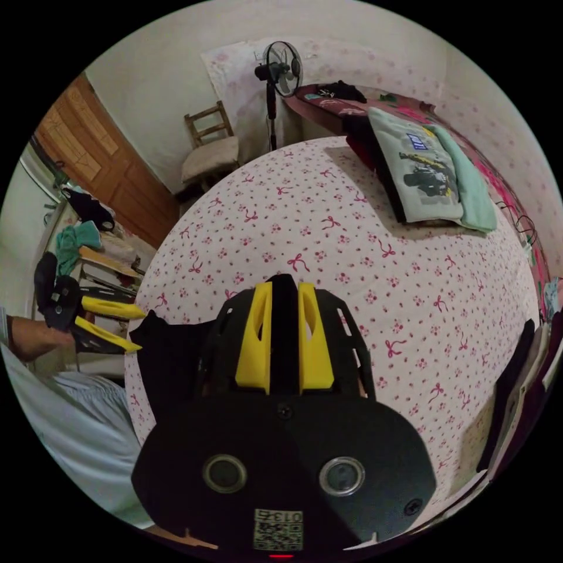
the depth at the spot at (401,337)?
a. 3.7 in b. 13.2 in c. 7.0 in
c.

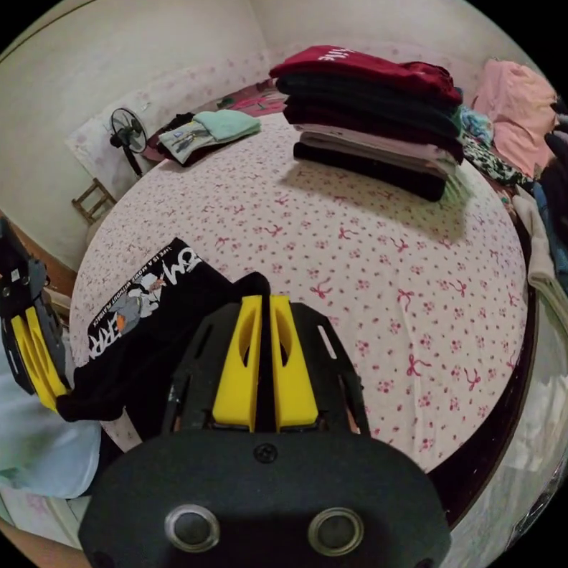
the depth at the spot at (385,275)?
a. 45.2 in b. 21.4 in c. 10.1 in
c.

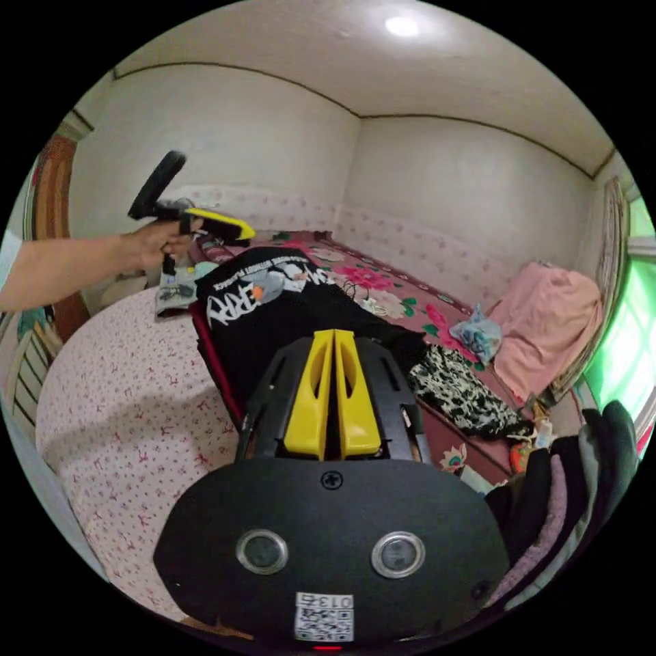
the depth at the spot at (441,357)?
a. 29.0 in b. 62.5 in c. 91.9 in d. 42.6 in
a.

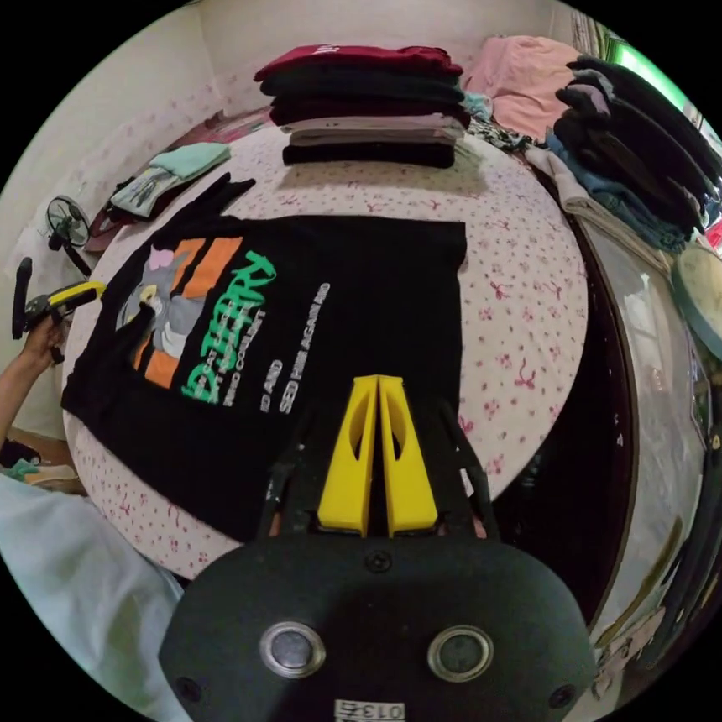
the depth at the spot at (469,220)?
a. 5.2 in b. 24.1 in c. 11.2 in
c.

